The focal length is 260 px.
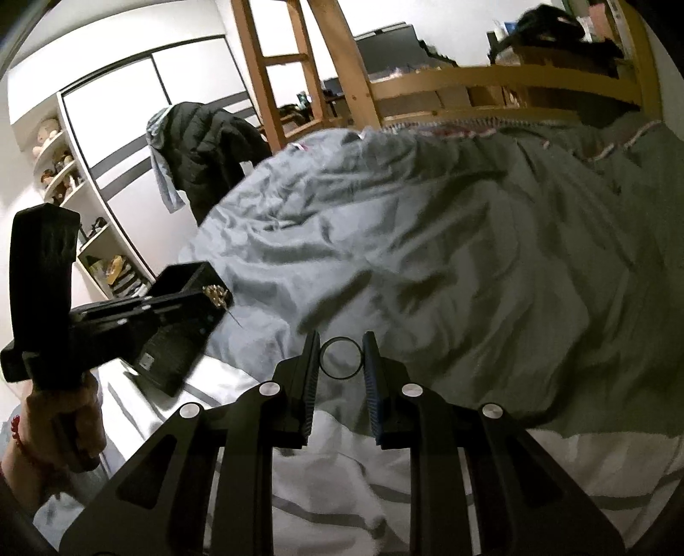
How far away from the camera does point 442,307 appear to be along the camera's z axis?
215 millimetres

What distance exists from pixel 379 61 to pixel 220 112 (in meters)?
1.251

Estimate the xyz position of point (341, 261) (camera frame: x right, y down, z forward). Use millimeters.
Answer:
(-1, -17, 294)

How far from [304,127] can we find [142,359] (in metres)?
0.824

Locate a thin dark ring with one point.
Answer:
(341, 358)

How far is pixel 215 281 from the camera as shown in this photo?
0.330 meters

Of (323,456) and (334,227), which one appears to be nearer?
(323,456)

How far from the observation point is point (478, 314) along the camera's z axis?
0.197 metres

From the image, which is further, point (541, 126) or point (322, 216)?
point (541, 126)

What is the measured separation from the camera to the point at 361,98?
0.759 m

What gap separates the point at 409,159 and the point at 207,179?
1217 millimetres

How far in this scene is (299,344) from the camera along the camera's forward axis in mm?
227

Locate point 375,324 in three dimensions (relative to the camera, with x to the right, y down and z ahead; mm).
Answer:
(28, 40, 216)

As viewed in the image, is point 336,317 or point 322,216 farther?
point 322,216

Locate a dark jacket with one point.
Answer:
[205, 150]

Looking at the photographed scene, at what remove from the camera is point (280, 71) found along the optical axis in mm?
1886

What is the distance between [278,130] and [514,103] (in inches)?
58.10

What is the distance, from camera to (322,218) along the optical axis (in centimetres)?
35.3

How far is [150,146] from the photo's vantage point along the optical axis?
3.467ft

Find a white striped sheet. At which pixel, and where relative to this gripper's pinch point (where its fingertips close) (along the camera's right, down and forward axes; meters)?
[334,483], offset (-0.007, 0.098, 0.003)
